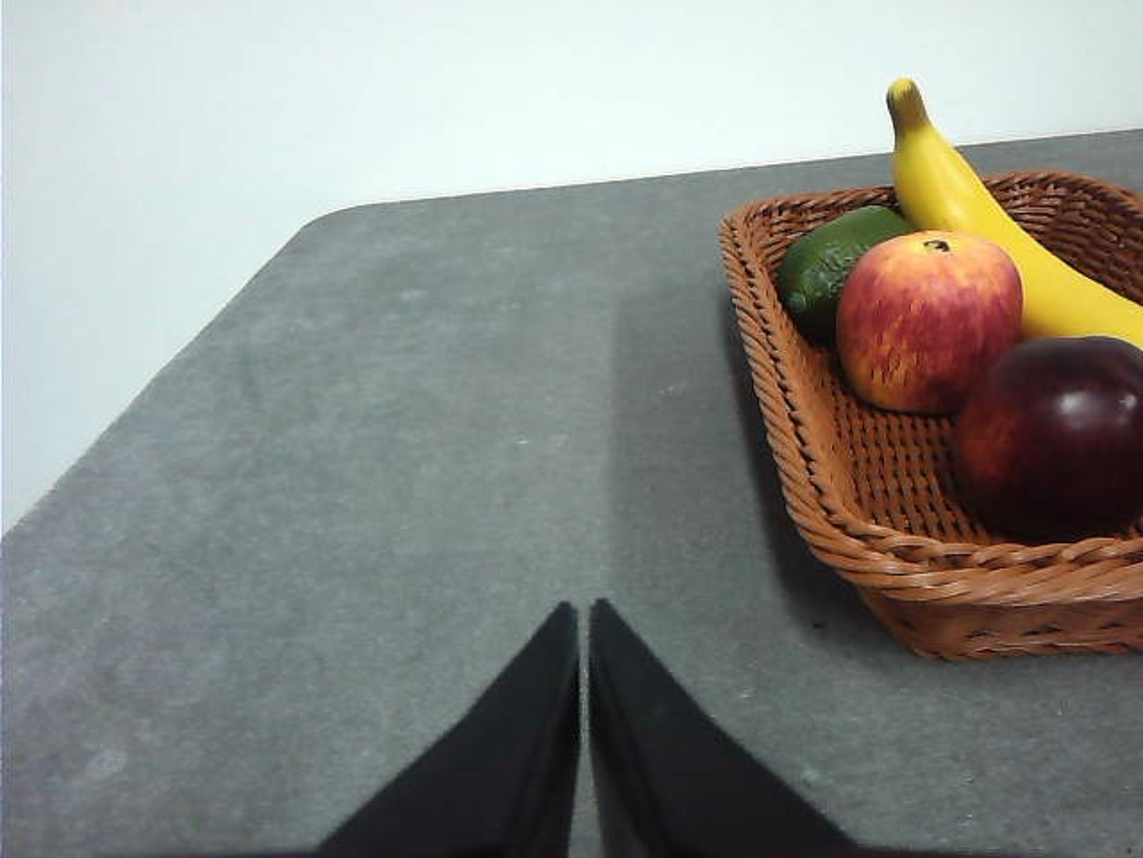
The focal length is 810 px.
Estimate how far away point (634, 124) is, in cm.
68.2
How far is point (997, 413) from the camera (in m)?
0.262
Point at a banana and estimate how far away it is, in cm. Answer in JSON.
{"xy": [974, 210], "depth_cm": 37.3}
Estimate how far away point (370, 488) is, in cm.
35.9
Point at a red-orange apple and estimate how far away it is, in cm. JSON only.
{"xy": [927, 320], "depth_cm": 30.7}
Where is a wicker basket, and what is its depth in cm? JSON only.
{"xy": [840, 492], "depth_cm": 24.0}
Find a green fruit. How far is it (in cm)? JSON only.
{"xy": [836, 263], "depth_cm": 36.9}
